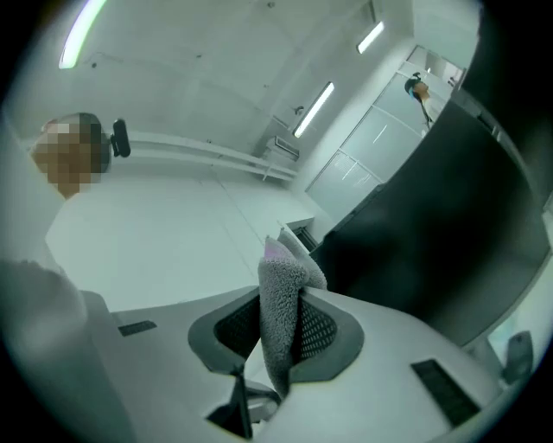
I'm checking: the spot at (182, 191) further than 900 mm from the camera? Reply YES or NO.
YES
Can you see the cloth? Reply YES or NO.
YES
